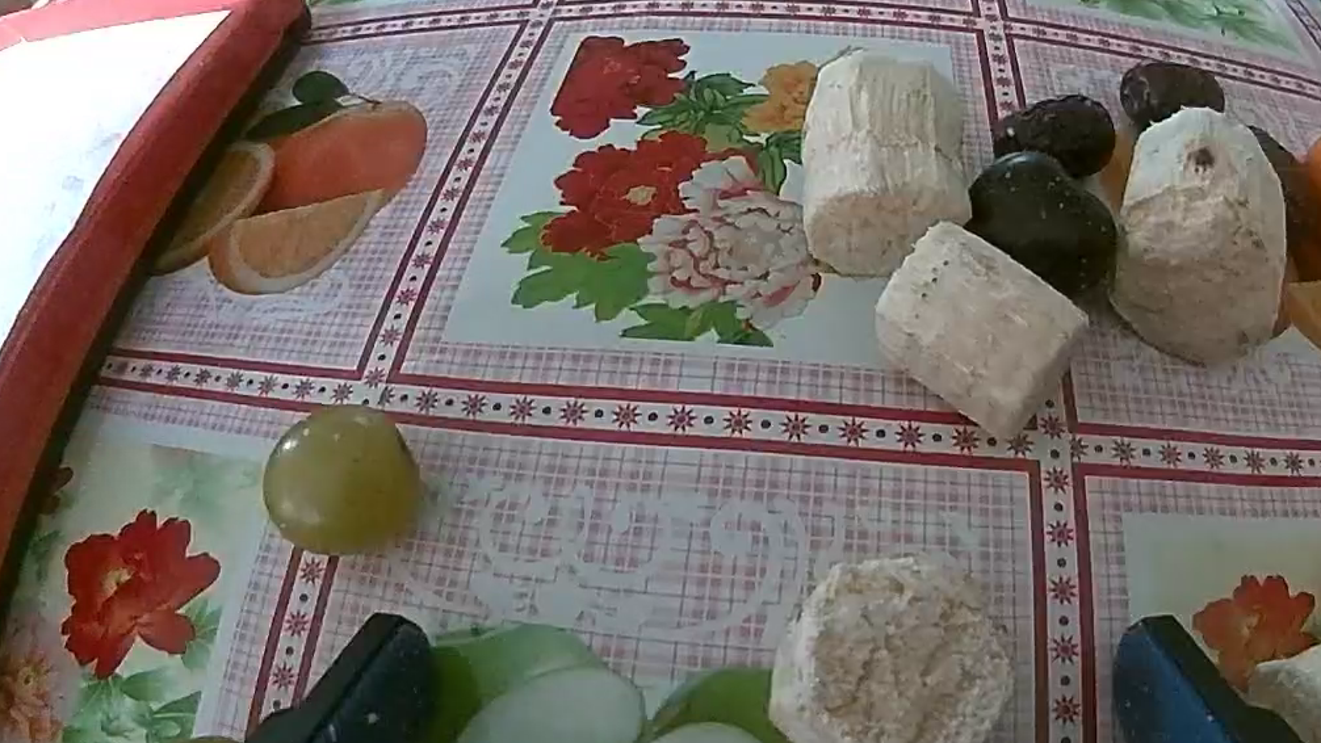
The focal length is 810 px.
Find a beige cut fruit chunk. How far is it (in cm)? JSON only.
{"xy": [963, 315], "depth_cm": 11.5}
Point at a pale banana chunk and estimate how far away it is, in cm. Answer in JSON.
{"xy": [1203, 214], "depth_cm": 11.6}
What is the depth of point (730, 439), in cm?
12.8
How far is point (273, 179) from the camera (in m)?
0.164
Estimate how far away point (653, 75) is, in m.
0.178
